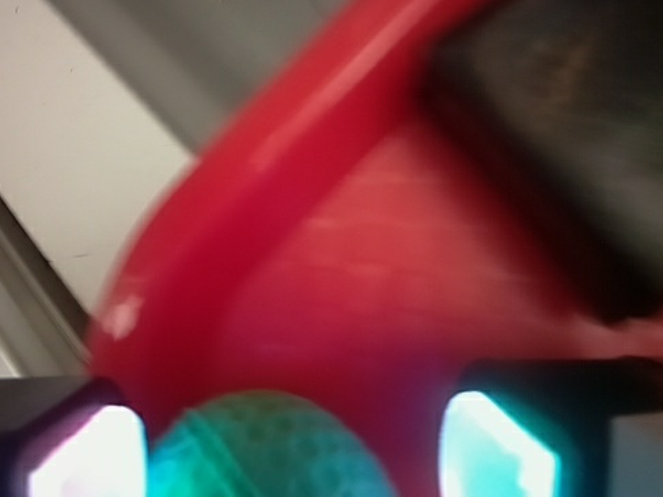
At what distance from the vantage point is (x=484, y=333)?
88 mm

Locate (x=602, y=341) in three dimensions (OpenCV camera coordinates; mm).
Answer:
(50, 17, 85)

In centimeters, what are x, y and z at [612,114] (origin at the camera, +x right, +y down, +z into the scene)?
(4.3, -2.1, 7.1)

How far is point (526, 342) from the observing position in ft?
0.285

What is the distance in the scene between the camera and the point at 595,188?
7.1cm

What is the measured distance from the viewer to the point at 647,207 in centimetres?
7.0

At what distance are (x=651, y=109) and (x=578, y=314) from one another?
3.7 cm

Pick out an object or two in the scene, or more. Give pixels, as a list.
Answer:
- ball [266,489]

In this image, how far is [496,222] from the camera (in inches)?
3.47

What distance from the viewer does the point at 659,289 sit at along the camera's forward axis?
70 mm

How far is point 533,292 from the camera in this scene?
3.42 inches

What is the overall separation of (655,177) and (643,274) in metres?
0.015

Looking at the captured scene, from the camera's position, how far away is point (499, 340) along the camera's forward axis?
0.287 ft
